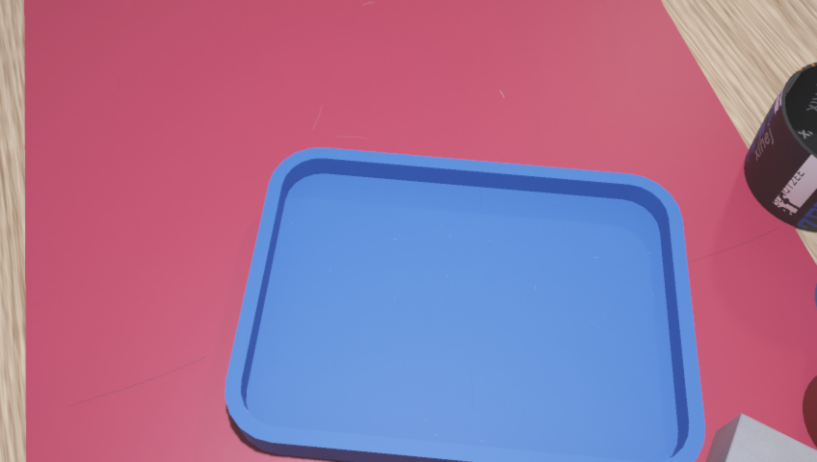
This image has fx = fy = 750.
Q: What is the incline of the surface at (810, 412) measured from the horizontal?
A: 90 deg
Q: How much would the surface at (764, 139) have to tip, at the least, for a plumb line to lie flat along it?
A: 4 deg
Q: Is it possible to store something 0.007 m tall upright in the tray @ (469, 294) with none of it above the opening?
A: yep
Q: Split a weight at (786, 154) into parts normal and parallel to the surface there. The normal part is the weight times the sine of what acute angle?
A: 2 deg
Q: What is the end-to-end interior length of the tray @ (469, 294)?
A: 0.200 m
